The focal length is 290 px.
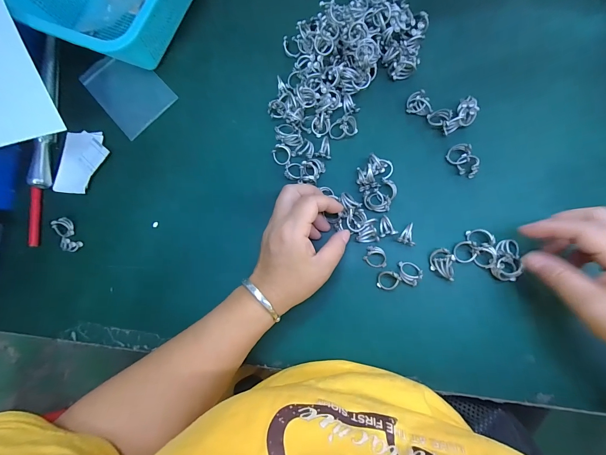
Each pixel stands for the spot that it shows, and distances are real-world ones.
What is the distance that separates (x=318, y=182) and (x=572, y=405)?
316 millimetres

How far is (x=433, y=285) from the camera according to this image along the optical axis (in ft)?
0.961

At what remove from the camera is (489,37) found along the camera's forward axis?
1.080ft

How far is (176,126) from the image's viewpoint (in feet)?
1.161

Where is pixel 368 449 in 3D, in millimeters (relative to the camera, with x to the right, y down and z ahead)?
(38, 128, 165)

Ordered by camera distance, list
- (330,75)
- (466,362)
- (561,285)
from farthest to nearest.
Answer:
1. (330,75)
2. (466,362)
3. (561,285)

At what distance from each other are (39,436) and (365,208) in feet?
0.994

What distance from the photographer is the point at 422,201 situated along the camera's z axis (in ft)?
1.013

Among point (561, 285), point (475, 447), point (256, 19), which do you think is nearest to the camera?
point (475, 447)

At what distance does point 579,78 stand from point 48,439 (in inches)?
22.29

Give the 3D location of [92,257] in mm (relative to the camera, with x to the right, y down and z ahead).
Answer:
(-253, 36, 346)

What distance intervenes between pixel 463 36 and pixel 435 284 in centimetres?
28.0

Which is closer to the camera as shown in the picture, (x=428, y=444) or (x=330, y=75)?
(x=428, y=444)

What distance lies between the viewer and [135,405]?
21.6 centimetres

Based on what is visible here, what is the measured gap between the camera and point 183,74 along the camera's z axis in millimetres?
367

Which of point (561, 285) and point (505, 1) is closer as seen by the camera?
point (561, 285)

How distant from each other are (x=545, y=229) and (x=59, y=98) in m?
0.557

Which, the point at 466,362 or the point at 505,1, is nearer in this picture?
the point at 466,362

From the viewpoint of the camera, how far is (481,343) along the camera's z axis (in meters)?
0.281

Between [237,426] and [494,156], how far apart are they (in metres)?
0.336

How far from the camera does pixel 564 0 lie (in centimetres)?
33.0

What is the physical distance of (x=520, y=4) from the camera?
0.335m

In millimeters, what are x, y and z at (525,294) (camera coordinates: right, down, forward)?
(218, 66, 280)
